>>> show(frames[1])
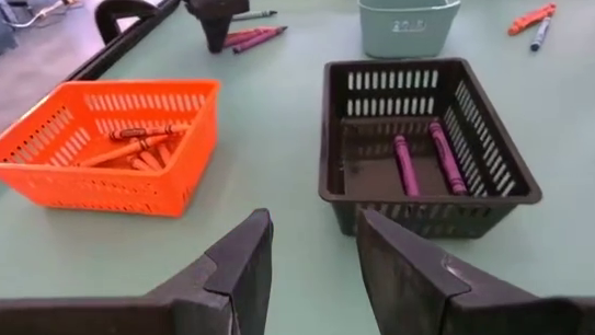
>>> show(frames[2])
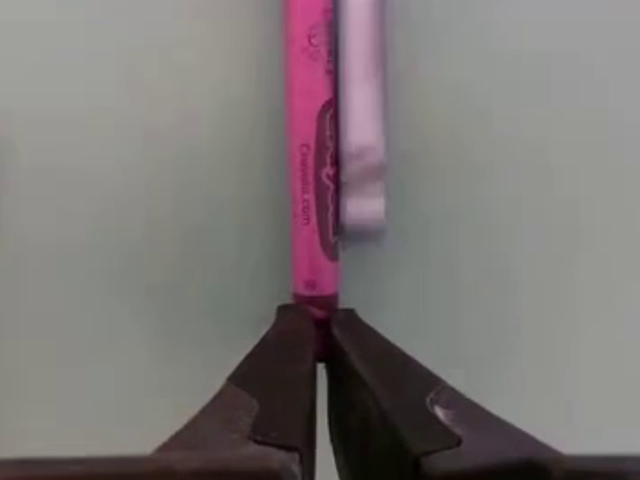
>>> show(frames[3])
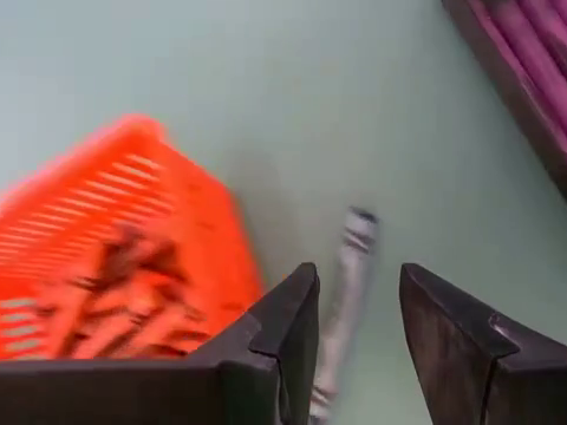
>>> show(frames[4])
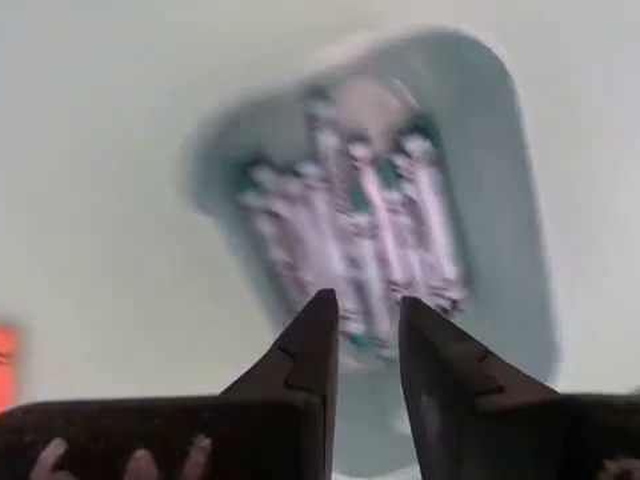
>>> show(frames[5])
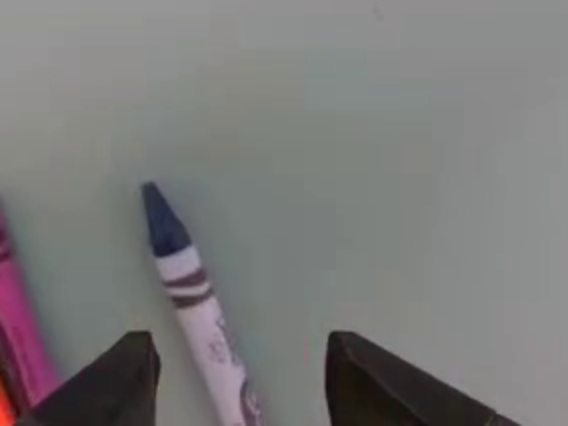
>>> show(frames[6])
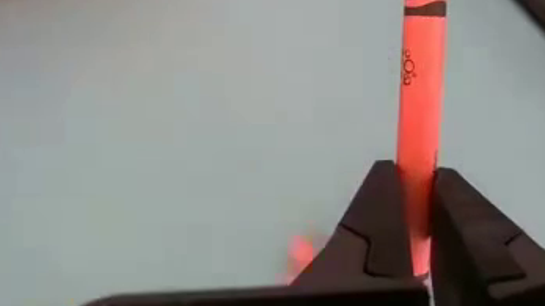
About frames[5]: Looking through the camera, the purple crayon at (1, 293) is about 11.2 centimeters away.
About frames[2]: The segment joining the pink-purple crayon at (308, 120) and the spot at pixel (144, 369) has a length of 5.2 centimeters.
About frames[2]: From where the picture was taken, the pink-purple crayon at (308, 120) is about 9.1 centimeters away.
